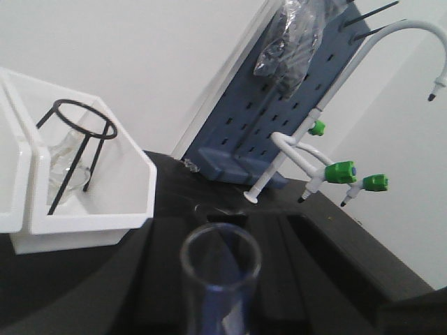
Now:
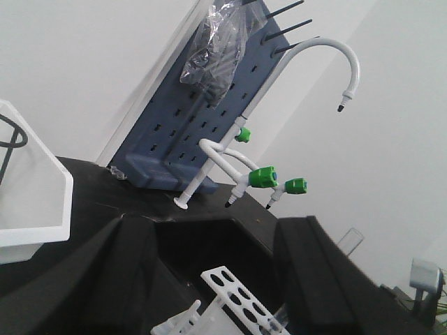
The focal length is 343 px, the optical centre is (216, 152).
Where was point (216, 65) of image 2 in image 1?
[292, 55]
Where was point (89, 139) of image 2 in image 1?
[165, 133]
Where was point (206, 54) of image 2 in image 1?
[281, 44]
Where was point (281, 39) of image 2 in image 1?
[362, 24]
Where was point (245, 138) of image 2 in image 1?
[319, 131]
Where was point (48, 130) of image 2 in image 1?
[130, 123]
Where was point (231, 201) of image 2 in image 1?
[305, 196]
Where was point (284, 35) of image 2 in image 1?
[365, 20]
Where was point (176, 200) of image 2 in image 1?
[246, 194]
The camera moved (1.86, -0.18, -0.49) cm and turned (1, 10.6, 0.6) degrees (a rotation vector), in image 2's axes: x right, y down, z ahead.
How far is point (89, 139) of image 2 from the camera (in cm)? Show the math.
In image 1: (165, 133)
Lens distortion: small
With the camera's turn undone = (165, 133) rotated by (-1, -10.6, -0.6) degrees = (97, 139)
Parallax in x = 97 - 89 = 8 px, too small to triangulate
Depth by eye: about 75.9 cm
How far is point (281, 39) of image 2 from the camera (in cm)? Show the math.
In image 1: (362, 24)
Lens distortion: small
With the camera's turn undone = (362, 24) rotated by (-1, -10.6, -0.6) degrees = (290, 37)
Parallax in x = 290 - 281 = 9 px, too small to triangulate
Depth by eye: about 102.1 cm
